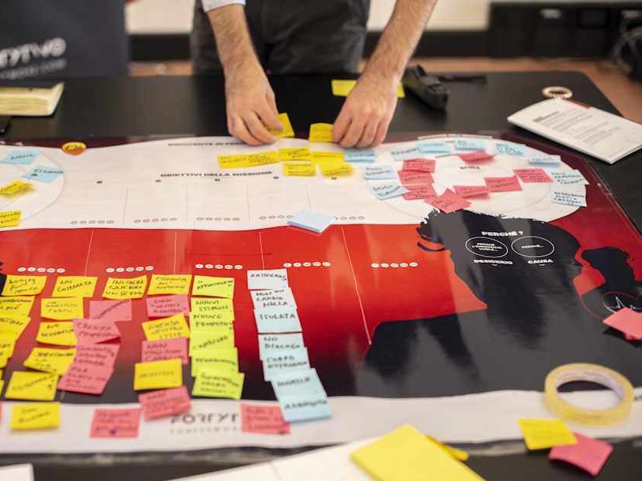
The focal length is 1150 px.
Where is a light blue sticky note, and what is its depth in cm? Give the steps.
Location: (304, 407)
Edges: (280, 407), (329, 407)
Apparent size = 329 - 280 = 49 px
Physical size ~ 4.9 cm
Distance from the camera = focal length * physical size / apparent size = 1150 * 4.9 / 49 = 115.0 cm
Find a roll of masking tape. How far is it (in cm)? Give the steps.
Location: (593, 377)
Edges: (544, 387), (633, 401)
Apparent size = sqrt((633 - 544)**2 + (401 - 387)**2) = 90 px
Physical size ~ 9.0 cm
Distance from the camera = focal length * physical size / apparent size = 1150 * 9.0 / 90 = 115.0 cm
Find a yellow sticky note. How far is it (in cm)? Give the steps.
Location: (545, 433)
Edges: (519, 428), (577, 439)
Apparent size = sqrt((577 - 519)**2 + (439 - 428)**2) = 59 px
Physical size ~ 5.7 cm
Distance from the camera = focal length * physical size / apparent size = 1150 * 5.7 / 59 = 111.1 cm
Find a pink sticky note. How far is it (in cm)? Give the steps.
Location: (583, 453)
Edges: (549, 452), (609, 455)
Apparent size = sqrt((609 - 549)**2 + (455 - 452)**2) = 60 px
Physical size ~ 5.8 cm
Distance from the camera = focal length * physical size / apparent size = 1150 * 5.8 / 60 = 111.2 cm
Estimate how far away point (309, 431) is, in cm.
113.1
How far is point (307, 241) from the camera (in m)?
1.408
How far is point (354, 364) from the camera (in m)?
1.208
